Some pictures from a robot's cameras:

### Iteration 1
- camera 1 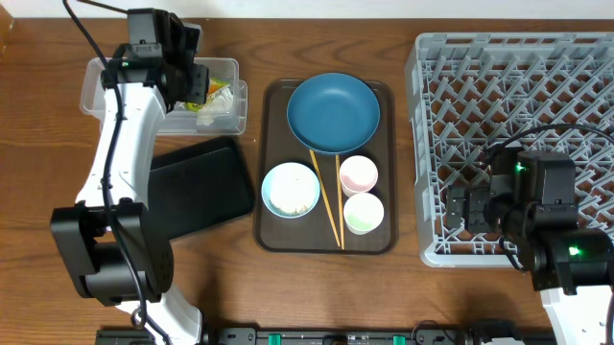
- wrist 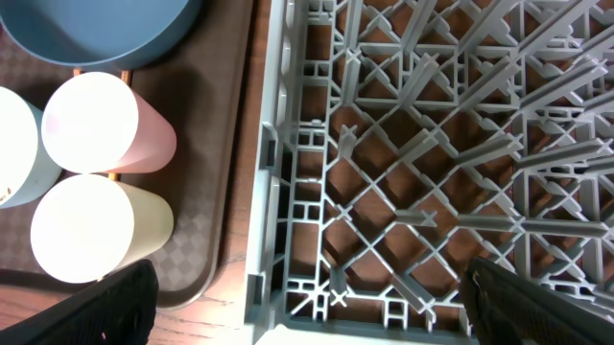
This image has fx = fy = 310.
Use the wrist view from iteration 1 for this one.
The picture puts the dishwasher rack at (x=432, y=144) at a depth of 8.2 in.
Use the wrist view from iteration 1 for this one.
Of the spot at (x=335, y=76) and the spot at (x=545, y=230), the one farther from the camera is the spot at (x=335, y=76).

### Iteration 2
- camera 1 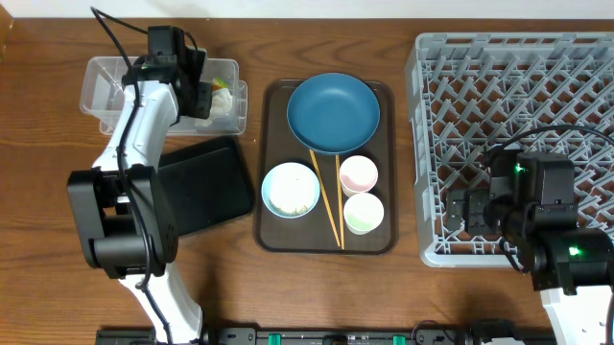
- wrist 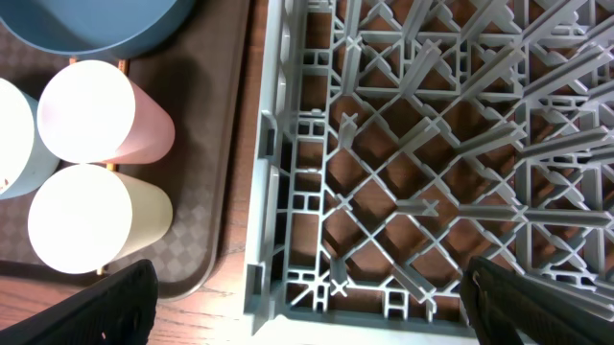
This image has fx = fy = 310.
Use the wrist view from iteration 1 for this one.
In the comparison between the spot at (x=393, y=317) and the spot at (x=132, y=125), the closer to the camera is the spot at (x=132, y=125).
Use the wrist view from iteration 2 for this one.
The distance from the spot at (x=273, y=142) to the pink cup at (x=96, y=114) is 5.2 in.
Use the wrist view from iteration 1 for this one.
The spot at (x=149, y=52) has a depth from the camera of 11.1 in.
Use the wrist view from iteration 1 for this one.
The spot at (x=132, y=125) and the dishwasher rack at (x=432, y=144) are 8.3 in apart.
